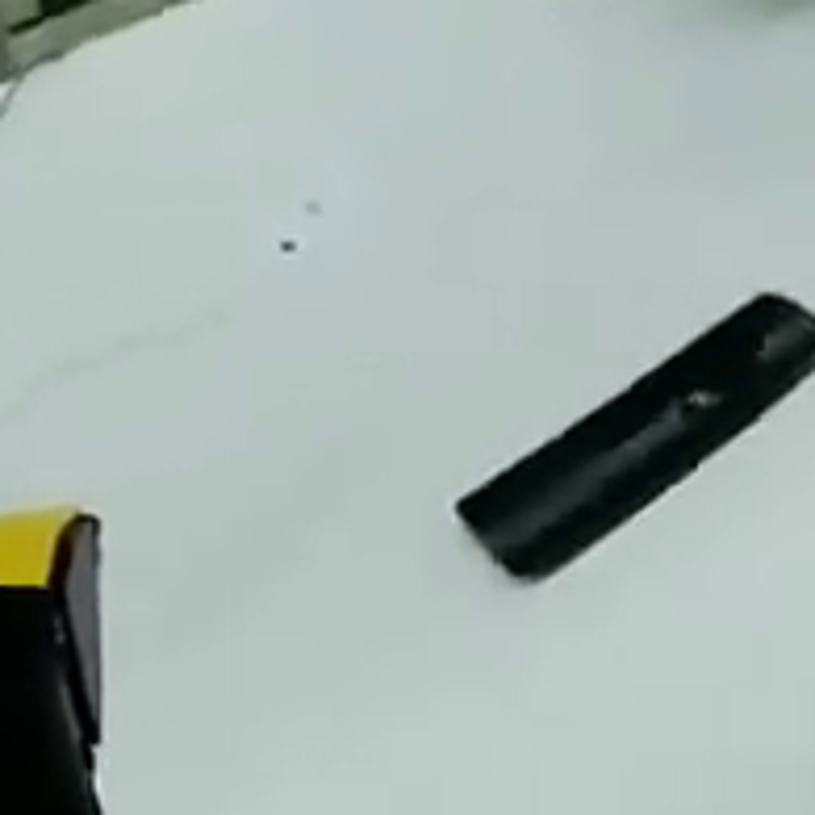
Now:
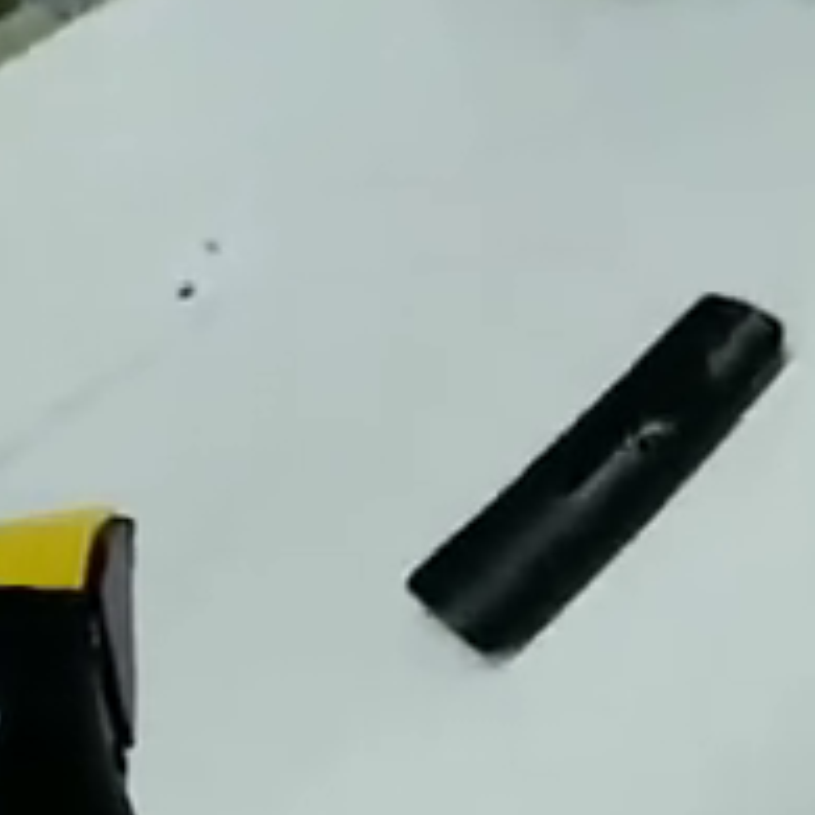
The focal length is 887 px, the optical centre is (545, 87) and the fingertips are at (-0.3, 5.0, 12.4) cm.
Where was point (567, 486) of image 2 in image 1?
[615, 439]
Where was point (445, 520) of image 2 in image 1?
[498, 461]
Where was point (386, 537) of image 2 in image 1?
[442, 470]
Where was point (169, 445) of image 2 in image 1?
[246, 377]
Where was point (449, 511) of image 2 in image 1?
[503, 454]
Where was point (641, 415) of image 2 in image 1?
[689, 387]
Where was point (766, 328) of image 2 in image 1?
[811, 328]
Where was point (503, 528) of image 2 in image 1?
[551, 470]
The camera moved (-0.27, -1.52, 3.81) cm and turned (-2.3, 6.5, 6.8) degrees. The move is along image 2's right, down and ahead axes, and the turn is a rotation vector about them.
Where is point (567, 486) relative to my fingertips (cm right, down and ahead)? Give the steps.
Match in image 1: (615, 439)
Lens distortion: too large to triangulate
Depth ≈ 25.4 cm
Right of the camera ≈ 0.7 cm
Down from the camera ≈ 12.3 cm
Offset = (right, down, depth) - fingertips = (0.7, 12.3, 25.4) - (-0.3, 5.0, 12.4) = (1.0, 7.3, 13.0) cm
Would closing now pinch that exact spot? no
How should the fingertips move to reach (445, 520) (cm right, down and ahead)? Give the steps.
Match in image 1: (498, 461)
Lens distortion: too large to triangulate
Depth ≈ 26.6 cm
Right of the camera ≈ -3.3 cm
Down from the camera ≈ 14.2 cm
Offset = (right, down, depth) - fingertips = (-3.3, 14.2, 26.6) - (-0.3, 5.0, 12.4) = (-3.0, 9.2, 14.2) cm
Would closing now pinch that exact spot? no
